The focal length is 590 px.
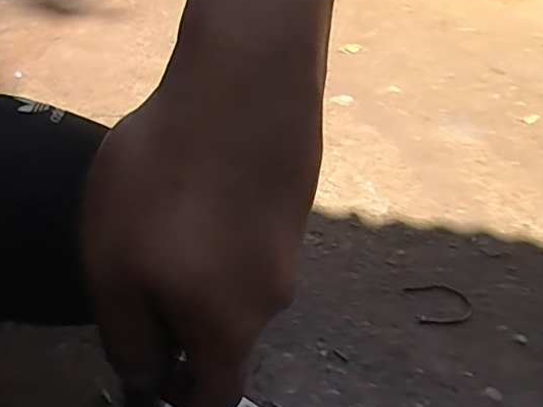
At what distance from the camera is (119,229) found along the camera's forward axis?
0.574 feet

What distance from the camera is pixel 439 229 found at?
1.04 m

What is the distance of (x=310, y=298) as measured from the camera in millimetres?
836

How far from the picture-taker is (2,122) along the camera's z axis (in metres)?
0.49

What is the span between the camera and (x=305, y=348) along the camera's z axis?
2.534 ft

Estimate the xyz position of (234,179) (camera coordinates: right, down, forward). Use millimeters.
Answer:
(-11, -7, 169)

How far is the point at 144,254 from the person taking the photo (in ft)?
0.58

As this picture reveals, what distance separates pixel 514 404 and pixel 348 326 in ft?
0.73

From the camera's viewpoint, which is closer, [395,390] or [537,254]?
[395,390]

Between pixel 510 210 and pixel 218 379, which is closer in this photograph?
pixel 218 379

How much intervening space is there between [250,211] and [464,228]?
94.9cm

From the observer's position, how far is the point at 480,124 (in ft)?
4.68

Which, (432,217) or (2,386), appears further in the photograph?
(432,217)

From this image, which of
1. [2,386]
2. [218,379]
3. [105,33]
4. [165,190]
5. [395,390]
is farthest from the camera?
[105,33]

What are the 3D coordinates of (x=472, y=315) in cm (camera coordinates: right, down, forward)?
(29.1, 16.2, 85.9)

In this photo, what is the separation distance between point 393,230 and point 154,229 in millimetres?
870

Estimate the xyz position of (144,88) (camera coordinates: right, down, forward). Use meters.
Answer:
(-0.296, -0.268, 1.363)

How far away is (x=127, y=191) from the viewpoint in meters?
0.17

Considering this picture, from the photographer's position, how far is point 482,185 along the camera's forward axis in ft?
3.89

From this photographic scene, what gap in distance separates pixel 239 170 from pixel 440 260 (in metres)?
0.84

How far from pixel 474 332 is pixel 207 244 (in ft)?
2.46

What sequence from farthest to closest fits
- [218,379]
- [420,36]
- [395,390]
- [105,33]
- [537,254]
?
[420,36] > [105,33] > [537,254] > [395,390] > [218,379]

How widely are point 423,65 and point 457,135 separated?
16.73 inches
